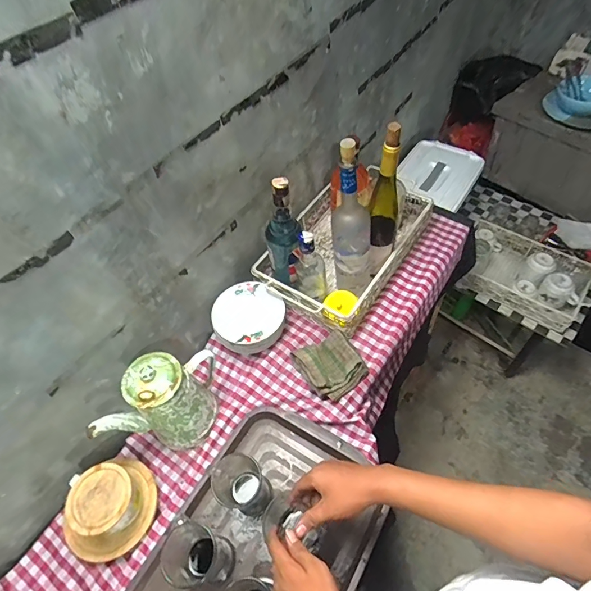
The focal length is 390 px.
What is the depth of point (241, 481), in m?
0.63
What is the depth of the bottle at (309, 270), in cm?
79.4
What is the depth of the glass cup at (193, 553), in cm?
60.9
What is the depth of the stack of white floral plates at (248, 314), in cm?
83.1
